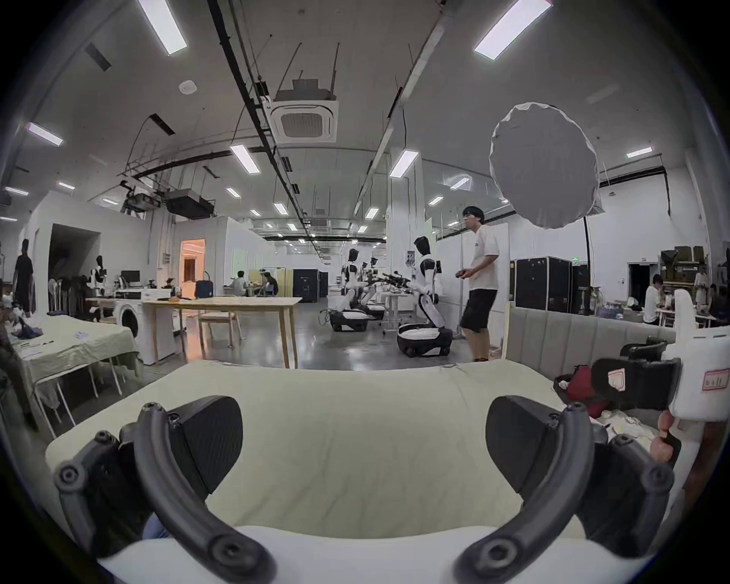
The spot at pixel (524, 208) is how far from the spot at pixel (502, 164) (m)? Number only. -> 0.35
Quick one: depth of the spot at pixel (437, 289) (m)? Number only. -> 3.77
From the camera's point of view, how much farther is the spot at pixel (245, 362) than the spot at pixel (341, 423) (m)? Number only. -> 1.57
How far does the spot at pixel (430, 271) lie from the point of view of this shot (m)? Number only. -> 2.54
